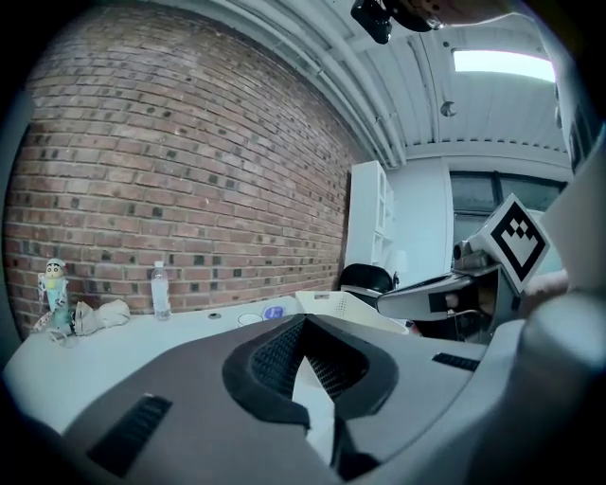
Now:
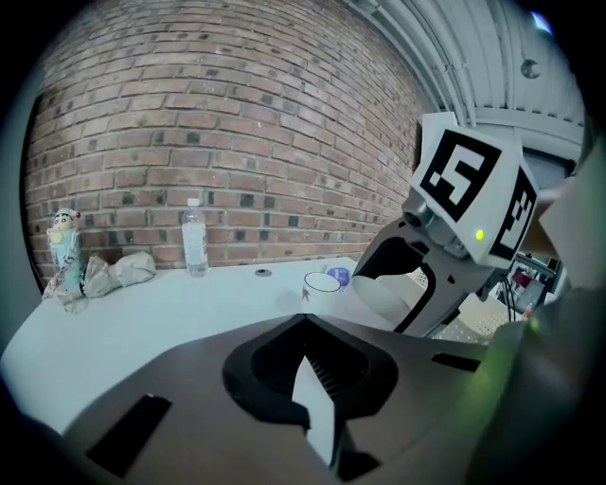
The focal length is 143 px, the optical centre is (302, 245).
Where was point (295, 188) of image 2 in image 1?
[237, 248]
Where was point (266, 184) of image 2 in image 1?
[213, 246]
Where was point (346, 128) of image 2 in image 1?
[277, 194]
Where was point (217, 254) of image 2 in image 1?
[177, 302]
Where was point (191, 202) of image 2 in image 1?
[157, 264]
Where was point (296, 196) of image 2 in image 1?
[238, 253]
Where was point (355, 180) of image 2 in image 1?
[288, 234]
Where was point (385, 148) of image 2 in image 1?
[315, 203]
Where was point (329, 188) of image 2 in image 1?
[266, 243]
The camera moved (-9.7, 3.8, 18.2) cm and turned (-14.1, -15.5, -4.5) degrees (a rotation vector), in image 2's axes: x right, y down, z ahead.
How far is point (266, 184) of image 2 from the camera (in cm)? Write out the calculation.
Same point in image 1: (213, 246)
Lens distortion: too large to triangulate
Depth by eye ~ 44.8 cm
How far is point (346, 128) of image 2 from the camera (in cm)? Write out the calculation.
Same point in image 1: (277, 194)
Lens distortion: too large to triangulate
Depth by eye ~ 51.0 cm
